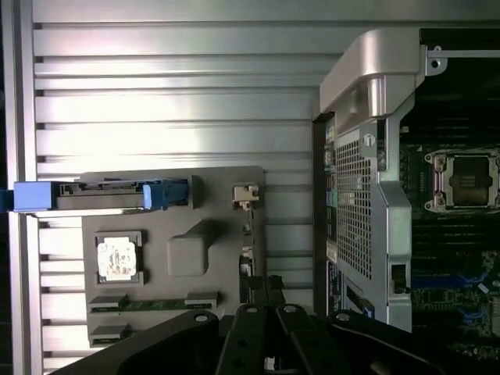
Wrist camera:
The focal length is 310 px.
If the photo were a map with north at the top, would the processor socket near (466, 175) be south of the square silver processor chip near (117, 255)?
no
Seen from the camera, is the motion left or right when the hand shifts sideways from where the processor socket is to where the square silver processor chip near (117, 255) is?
left
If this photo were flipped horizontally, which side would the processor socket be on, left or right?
left
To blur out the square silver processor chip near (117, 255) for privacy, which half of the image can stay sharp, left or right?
right
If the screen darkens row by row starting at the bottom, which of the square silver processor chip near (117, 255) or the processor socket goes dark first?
the square silver processor chip
